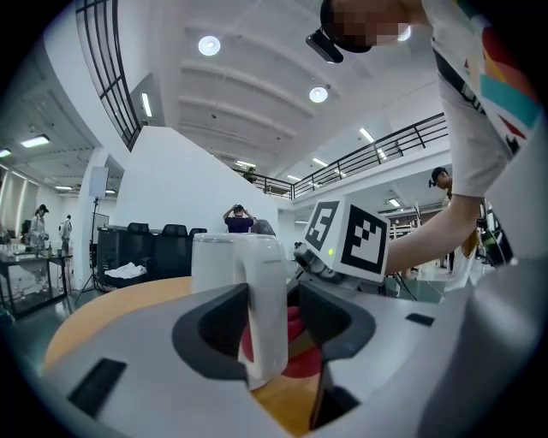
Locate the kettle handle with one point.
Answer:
(265, 316)

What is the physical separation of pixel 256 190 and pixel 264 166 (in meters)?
5.762

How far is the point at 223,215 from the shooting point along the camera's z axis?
8.909 feet

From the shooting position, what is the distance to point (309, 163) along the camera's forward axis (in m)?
7.187

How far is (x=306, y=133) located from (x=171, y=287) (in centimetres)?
688.0

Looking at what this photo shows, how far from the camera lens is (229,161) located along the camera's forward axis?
7.228 metres

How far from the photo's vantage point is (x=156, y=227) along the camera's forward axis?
2082 mm

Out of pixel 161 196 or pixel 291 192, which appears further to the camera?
pixel 291 192

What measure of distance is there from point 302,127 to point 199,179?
5433 millimetres

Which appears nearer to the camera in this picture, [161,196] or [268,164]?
[161,196]

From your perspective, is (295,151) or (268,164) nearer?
(295,151)

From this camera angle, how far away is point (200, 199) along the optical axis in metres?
2.615

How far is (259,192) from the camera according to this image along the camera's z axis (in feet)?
11.104

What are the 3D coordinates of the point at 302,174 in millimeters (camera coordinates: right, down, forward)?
(2081, -3072, 8452)

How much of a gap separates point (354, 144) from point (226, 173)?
6.133m

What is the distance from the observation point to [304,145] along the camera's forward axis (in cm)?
567.5

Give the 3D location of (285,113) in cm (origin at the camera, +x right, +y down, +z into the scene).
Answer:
(58.3, -465.1, 469.2)

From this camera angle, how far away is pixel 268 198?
11.546 ft
